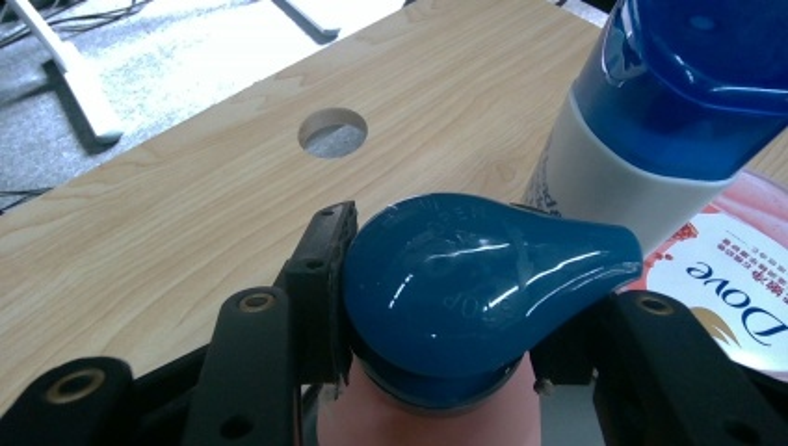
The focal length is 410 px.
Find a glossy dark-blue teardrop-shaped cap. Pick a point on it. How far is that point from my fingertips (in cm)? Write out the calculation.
Where the fingertips would meet: pixel (428, 250), depth ≈ 11.4 cm
Glossy dark-blue teardrop-shaped cap: pixel (471, 272), depth ≈ 7.3 cm
Forward = object depth − fingertip depth = 7.3 − 11.4 = -4.1 cm
Right of the fingertips ≈ 0.4 cm
Down from the fingertips ≈ 0.1 cm
Straight-line distance = √(forward² + right² + down²) = √((-4.1)² + 0.4² + 0.1²) = 4.1 cm
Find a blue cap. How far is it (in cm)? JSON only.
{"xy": [679, 88], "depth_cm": 6.8}
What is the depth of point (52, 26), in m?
1.39
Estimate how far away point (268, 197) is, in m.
0.26
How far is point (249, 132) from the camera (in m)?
0.29
